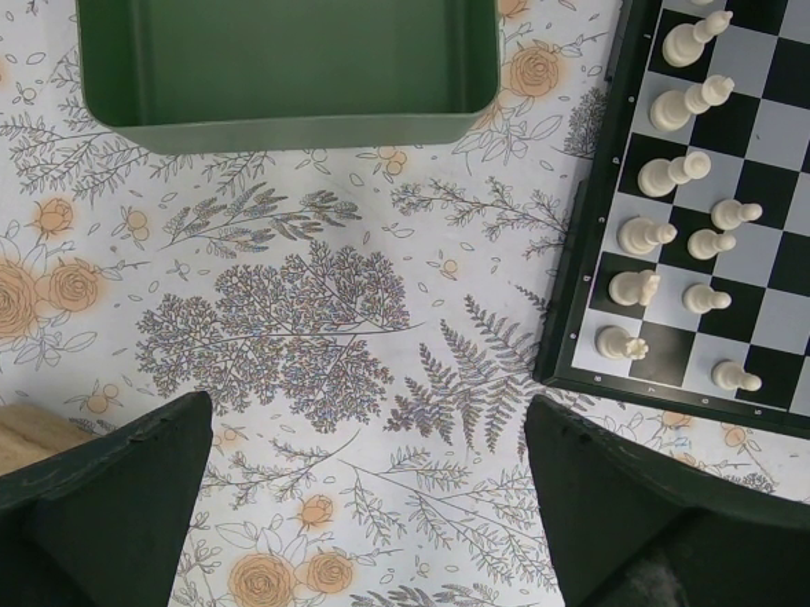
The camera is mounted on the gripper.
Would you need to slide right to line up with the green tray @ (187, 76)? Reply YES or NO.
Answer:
NO.
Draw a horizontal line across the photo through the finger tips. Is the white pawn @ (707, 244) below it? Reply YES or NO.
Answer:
NO.
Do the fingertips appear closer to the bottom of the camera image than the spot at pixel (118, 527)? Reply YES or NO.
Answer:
NO.
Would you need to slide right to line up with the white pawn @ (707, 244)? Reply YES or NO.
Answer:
YES.
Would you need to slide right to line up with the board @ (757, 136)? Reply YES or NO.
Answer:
YES.
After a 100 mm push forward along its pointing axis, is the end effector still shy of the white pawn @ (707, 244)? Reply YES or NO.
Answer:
YES.
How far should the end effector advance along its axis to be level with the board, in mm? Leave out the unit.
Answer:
182
